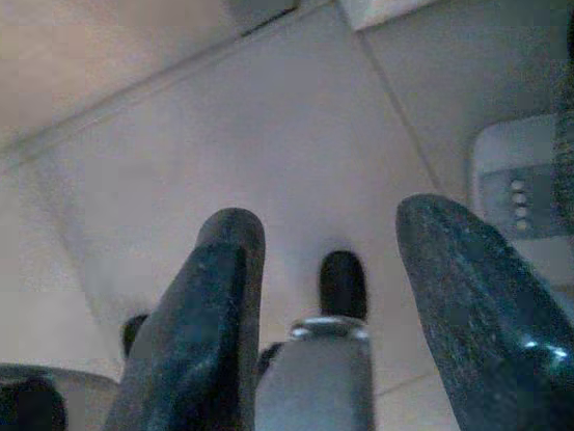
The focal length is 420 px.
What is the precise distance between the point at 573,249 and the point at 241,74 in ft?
1.715

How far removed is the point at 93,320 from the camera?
2.313ft

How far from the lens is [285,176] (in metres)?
0.654

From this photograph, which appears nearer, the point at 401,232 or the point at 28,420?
the point at 401,232

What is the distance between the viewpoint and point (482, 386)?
0.065m

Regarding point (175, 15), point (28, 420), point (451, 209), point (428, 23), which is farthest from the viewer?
point (428, 23)

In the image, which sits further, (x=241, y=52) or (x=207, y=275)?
(x=241, y=52)

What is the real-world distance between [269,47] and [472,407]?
66.0cm

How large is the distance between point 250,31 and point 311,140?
194mm

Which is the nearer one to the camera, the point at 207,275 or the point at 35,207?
the point at 207,275

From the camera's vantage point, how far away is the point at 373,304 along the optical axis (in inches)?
25.19

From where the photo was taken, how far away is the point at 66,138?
691 mm

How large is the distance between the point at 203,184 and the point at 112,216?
169 millimetres

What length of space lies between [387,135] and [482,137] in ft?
0.431

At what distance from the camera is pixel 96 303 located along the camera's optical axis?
2.310ft

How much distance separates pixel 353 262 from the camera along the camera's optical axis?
0.637 meters

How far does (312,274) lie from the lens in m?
0.659

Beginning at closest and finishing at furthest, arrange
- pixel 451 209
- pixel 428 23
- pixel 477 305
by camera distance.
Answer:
1. pixel 477 305
2. pixel 451 209
3. pixel 428 23

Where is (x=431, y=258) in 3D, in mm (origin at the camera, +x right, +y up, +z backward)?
(28, -8, -80)

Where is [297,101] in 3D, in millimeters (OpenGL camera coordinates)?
(17, 179, -652)

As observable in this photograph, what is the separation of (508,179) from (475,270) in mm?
550

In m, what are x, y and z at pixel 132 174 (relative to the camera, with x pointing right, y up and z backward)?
(-0.252, 0.067, -0.683)

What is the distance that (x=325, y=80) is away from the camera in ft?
2.124
